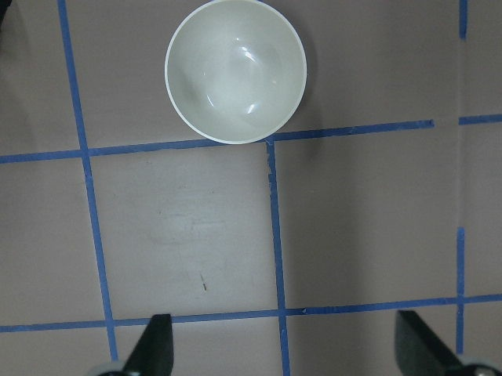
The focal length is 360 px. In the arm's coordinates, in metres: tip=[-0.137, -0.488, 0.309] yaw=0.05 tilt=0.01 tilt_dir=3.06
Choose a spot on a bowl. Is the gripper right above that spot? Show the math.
Bowl: at (236, 66)
Spot straight below the gripper: (267, 206)
Offset right in the picture: about -0.036 m
Offset up in the picture: about 0.177 m
Picture right, in the arm's axes = (cos(yaw), sin(yaw)) = (cos(0.05), sin(0.05)) = (0.999, 0.050)
Picture up, in the arm's axes = (-sin(yaw), cos(yaw)) = (-0.050, 0.999)
Move = offset right * picture right + offset up * picture up = -0.036 * (0.999, 0.050) + 0.177 * (-0.050, 0.999) = (-0.045, 0.175) m
New position = tip + move = (-0.137, -0.488) + (-0.045, 0.175) = (-0.182, -0.313) m
Length of the move = sqrt((-0.045)^2 + 0.175^2) = 0.181 m
Lined up (within 0.02 m)? 0.181 >= 0.02, so no
